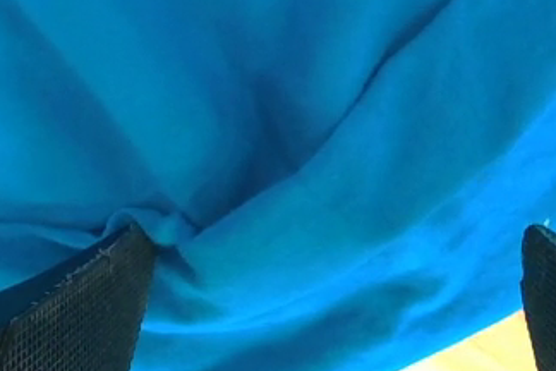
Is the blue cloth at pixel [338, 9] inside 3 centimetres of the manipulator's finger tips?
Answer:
nope
